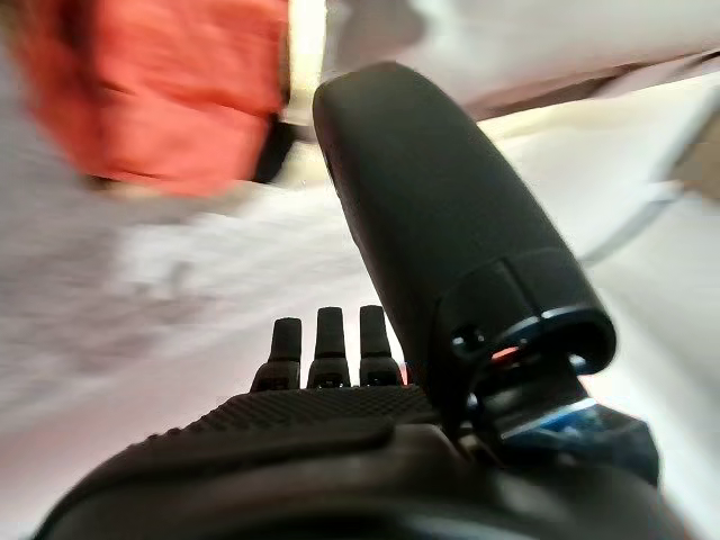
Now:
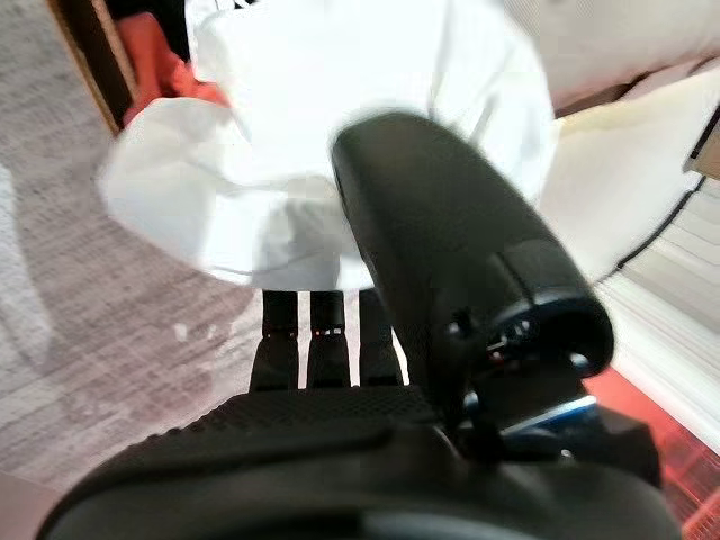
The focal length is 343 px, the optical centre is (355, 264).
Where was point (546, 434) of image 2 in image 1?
on the gripper
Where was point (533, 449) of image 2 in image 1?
on the gripper
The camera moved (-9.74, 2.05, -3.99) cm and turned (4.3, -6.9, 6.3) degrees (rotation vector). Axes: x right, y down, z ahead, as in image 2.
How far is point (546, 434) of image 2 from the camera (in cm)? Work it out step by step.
In image 1: it moves with the camera, so can't triangulate
Depth ≈ 4.8 cm
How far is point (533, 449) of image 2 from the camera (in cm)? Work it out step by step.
In image 1: it moves with the camera, so can't triangulate
Depth ≈ 4.8 cm
